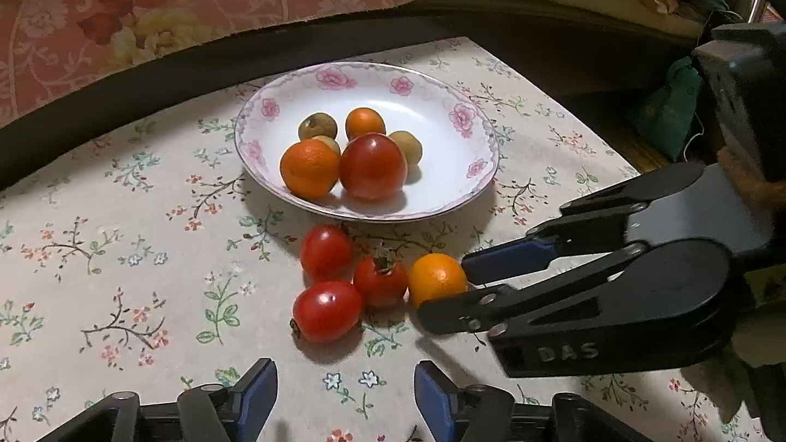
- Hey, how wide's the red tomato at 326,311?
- 3.4cm
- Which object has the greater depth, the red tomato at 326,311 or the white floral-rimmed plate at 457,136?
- the white floral-rimmed plate
